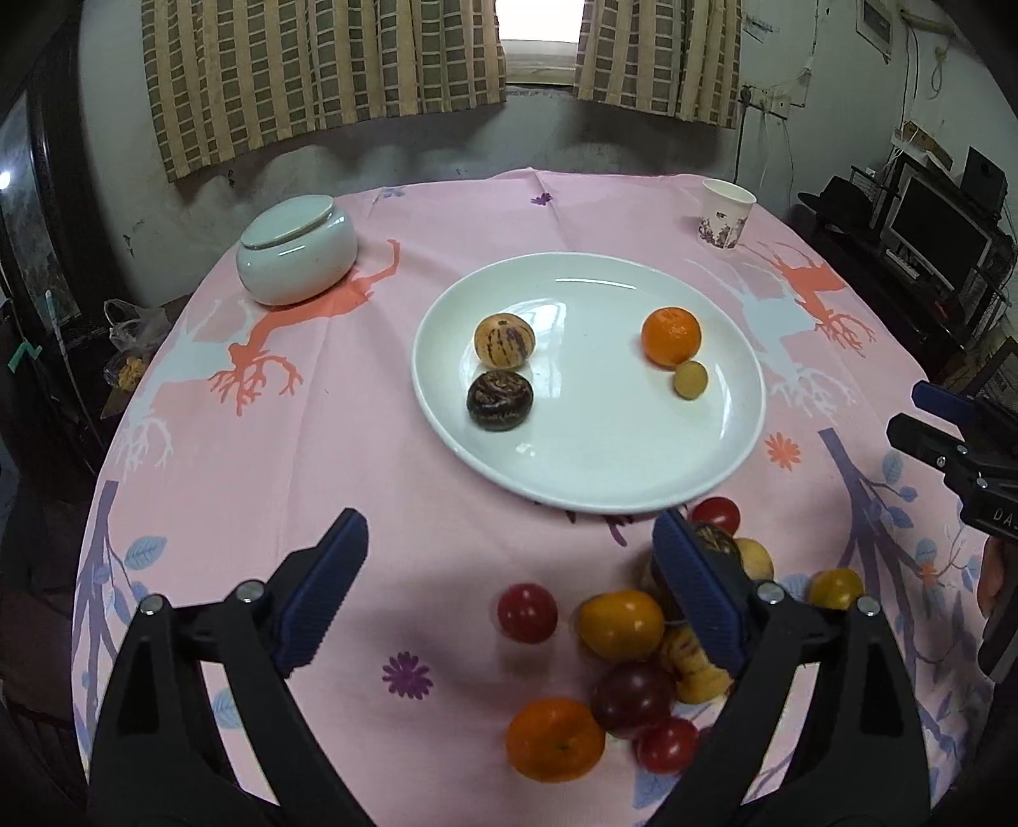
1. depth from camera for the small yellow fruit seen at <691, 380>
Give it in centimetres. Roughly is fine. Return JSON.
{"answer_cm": 25}
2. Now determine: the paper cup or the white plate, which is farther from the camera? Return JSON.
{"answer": "paper cup"}
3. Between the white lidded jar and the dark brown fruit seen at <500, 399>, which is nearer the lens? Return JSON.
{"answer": "dark brown fruit"}
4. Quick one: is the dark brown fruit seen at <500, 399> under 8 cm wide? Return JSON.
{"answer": true}
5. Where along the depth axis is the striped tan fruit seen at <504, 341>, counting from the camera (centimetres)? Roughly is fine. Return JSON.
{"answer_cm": 26}
